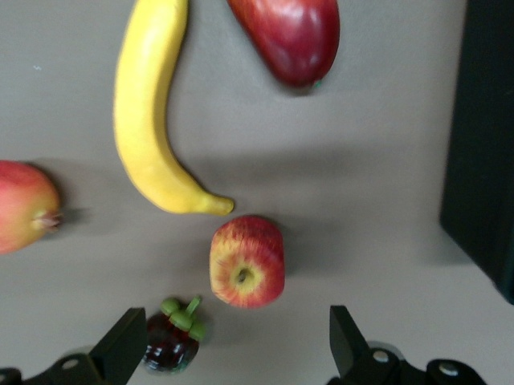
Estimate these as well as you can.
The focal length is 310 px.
Question: From the camera's view, which of the two is not the rightmost: the apple at column 246, row 273 or the banana at column 157, row 22?
Options: the apple | the banana
Answer: the banana

Question: Which direction should the banana at column 157, row 22 be nudged, left or right, to bring it sideways toward the apple at column 246, row 273 in the picture?
Options: right | left
Answer: right

